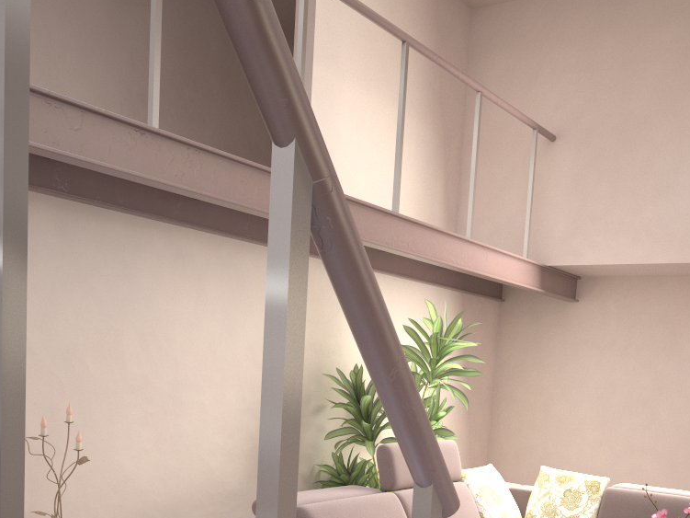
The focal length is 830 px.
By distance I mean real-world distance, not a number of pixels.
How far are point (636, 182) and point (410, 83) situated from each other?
70.6 inches

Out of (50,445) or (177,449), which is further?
(177,449)

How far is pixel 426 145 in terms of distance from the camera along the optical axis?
672 cm

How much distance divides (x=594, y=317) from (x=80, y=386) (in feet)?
14.6

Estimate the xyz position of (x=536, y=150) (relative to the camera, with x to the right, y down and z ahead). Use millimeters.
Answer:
(1403, -770, 6408)

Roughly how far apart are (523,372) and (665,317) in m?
1.29

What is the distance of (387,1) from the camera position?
6336mm

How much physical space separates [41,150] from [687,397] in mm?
5134

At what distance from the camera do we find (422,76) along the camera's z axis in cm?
668

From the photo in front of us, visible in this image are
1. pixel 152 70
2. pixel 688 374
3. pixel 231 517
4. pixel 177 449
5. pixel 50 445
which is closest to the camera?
pixel 152 70

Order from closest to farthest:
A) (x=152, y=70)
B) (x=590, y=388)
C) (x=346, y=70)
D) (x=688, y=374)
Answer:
(x=152, y=70), (x=346, y=70), (x=688, y=374), (x=590, y=388)

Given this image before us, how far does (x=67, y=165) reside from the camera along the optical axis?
4.05 m

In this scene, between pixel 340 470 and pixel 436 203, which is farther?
pixel 436 203

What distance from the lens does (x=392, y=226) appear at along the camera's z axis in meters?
4.89

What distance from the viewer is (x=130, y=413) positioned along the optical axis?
13.9ft

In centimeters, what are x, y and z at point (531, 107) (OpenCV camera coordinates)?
(145, -113, 684)

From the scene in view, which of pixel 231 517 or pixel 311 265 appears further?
pixel 311 265

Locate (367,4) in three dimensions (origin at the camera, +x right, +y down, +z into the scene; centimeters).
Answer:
(16, -164, 614)

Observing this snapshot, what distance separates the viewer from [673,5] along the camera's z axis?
629cm

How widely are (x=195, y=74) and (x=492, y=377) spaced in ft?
11.4

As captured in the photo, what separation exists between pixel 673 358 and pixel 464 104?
2.65 m

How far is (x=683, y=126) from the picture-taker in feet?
20.0

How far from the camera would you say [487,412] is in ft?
23.9
